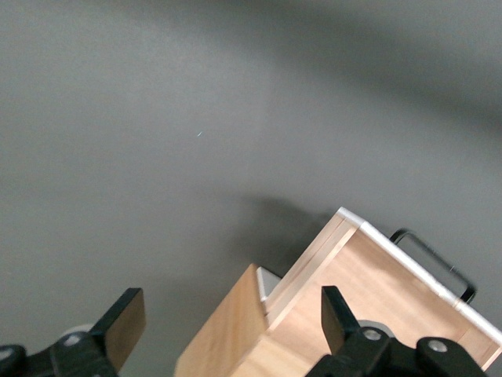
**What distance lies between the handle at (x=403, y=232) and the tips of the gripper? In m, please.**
0.336

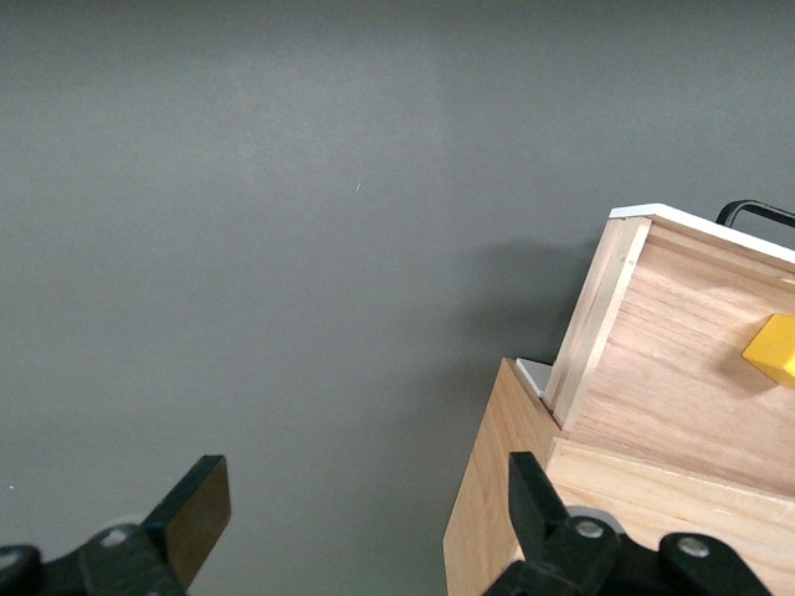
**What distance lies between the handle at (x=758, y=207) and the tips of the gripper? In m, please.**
0.403

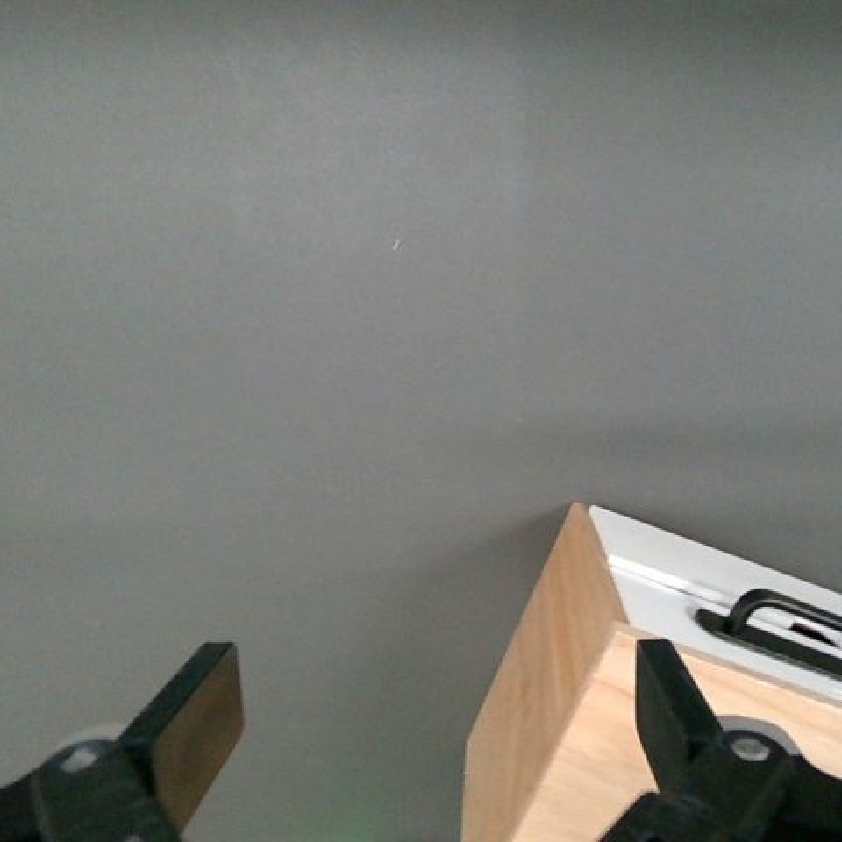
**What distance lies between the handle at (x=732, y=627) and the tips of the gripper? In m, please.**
0.311

